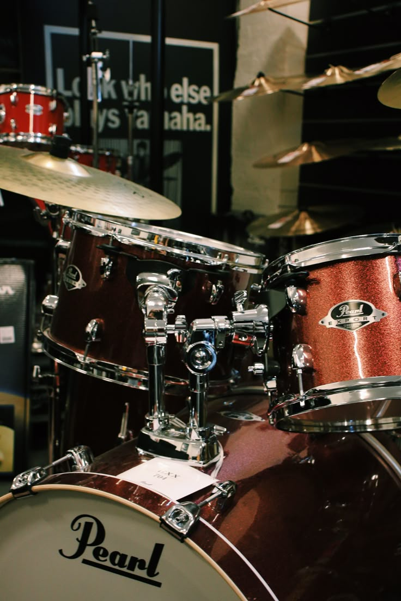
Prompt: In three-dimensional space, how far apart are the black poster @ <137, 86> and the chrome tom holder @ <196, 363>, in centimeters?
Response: 184.5 centimeters

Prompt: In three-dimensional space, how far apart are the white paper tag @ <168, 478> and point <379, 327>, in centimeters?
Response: 35.2 centimeters

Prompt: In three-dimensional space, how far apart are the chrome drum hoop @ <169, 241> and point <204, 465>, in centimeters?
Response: 36.7 centimeters

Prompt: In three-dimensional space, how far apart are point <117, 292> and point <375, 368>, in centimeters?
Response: 45.4 centimeters

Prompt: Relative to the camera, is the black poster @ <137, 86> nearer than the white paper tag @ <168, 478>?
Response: no

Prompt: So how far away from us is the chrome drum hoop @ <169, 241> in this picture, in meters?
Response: 1.354 meters

